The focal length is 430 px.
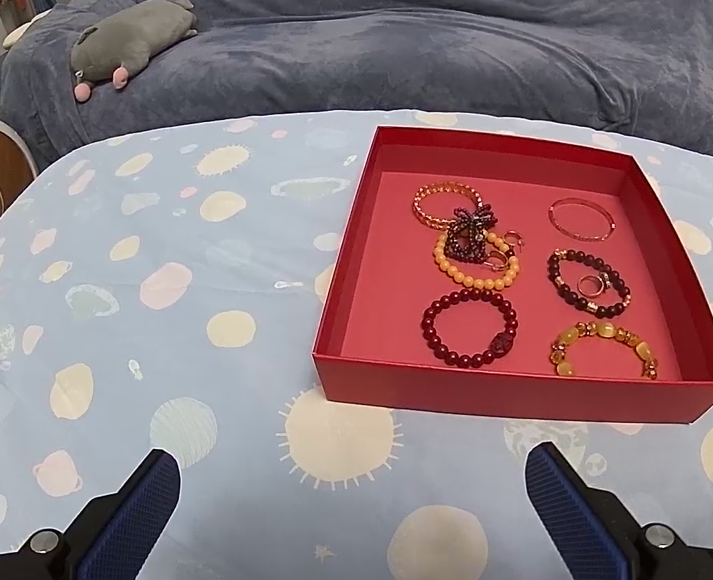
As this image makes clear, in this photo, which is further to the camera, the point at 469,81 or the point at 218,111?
the point at 218,111

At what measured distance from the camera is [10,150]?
33.36 inches

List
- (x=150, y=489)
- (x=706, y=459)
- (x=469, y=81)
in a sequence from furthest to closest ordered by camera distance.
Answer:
(x=469, y=81)
(x=706, y=459)
(x=150, y=489)

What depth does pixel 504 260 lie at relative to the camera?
30.5cm

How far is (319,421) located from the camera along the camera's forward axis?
0.768ft

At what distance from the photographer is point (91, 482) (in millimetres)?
209

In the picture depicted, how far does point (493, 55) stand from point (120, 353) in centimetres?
88.7

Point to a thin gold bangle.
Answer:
(580, 217)

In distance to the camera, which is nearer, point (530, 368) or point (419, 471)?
point (419, 471)

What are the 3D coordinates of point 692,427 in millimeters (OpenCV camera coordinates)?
(216, 82, 201)

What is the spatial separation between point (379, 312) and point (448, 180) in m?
0.164

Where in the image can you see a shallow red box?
[516, 392]

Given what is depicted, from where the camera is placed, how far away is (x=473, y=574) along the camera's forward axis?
16.9cm

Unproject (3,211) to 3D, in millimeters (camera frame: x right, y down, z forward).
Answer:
(-931, -231, 837)

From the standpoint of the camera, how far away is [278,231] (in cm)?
35.0

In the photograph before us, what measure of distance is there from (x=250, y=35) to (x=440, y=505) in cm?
120.2

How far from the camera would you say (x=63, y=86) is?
0.870m

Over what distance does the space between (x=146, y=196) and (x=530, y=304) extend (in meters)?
0.387

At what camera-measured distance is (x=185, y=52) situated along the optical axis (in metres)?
0.953
